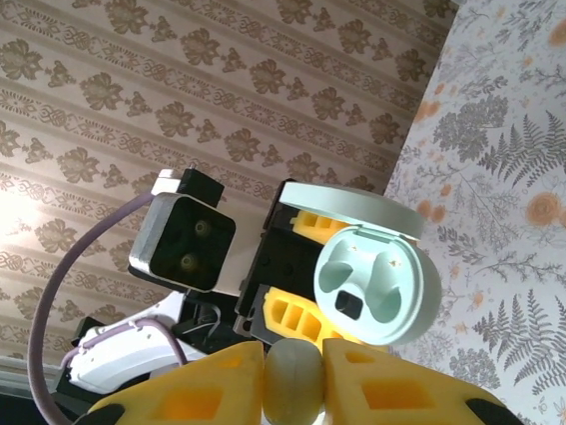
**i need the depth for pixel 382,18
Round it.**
0.78 m

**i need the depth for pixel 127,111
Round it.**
0.72 m

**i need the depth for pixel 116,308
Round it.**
0.79 m

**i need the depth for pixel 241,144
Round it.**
0.78 m

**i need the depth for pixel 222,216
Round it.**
0.20 m

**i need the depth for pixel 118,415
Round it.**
0.06 m

